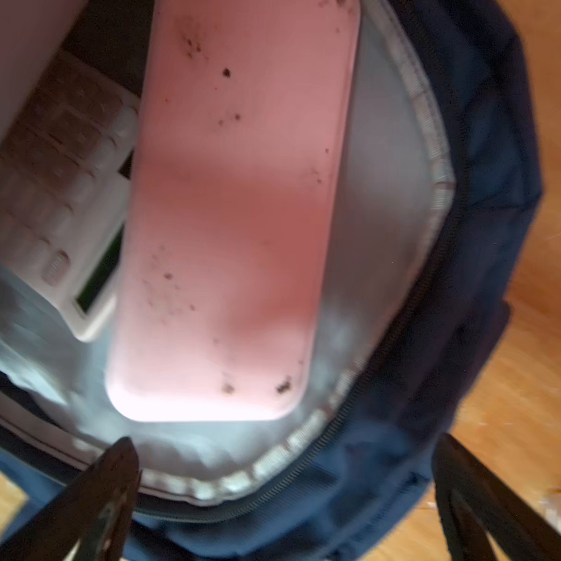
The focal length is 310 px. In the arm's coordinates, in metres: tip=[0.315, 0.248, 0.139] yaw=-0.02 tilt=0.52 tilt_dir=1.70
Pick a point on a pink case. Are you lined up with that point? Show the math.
Pink case: at (247, 88)
Where the gripper would land: (297, 358)
Offset right in the image ≈ -0.015 m
Offset up in the image ≈ 0.123 m
Image right, in the arm's axes = (cos(yaw), sin(yaw)) = (cos(-0.02), sin(-0.02)) = (1.000, -0.020)
Image up, in the arm's axes = (-sin(yaw), cos(yaw)) = (0.020, 1.000)
Move = offset right × image right + offset up × image up = -0.015 × (1.000, -0.020) + 0.123 × (0.020, 1.000) = (-0.013, 0.123) m
Goal = tip + move = (0.315, 0.248) + (-0.013, 0.123) = (0.302, 0.371) m
Length of the move = √((-0.013)² + 0.123²) = 0.124 m
Lined up (within 0.02 m)? 0.124 ≥ 0.02, so no
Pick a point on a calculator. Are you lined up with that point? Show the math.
Calculator: at (44, 213)
Where the gripper would land: (297, 358)
Offset right in the image ≈ -0.137 m
Offset up in the image ≈ 0.085 m
Image right, in the arm's axes = (cos(yaw), sin(yaw)) = (cos(-0.02), sin(-0.02)) = (1.000, -0.020)
Image up, in the arm's axes = (-sin(yaw), cos(yaw)) = (0.020, 1.000)
Move = offset right × image right + offset up × image up = -0.137 × (1.000, -0.020) + 0.085 × (0.020, 1.000) = (-0.135, 0.088) m
Goal = tip + move = (0.315, 0.248) + (-0.135, 0.088) = (0.180, 0.336) m
Length of the move = √((-0.135)² + 0.088²) = 0.161 m
Lined up (within 0.02 m)? 0.161 ≥ 0.02, so no
